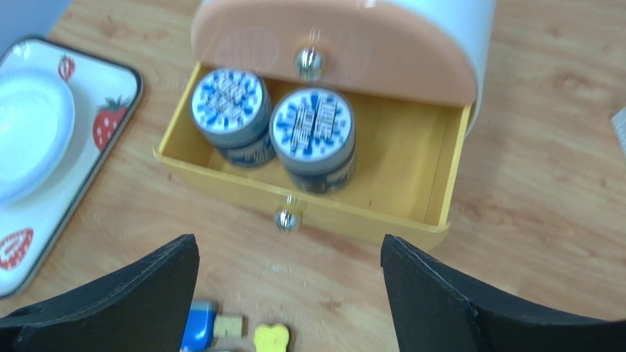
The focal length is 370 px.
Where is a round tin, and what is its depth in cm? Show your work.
Pixel: (313, 118)
Opposite edges: (272, 140), (354, 140)
Size in pixels = 354 - 272 = 82 px
Real size ≈ 6.1 cm
Depth = focal length * real size / size in pixels = 370 * 6.1 / 82 = 27.5 cm
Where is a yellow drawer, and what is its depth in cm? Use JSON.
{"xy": [394, 199], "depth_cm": 31.3}
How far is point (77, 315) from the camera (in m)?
0.071
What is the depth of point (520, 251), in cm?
37.6
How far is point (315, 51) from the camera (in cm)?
23.5
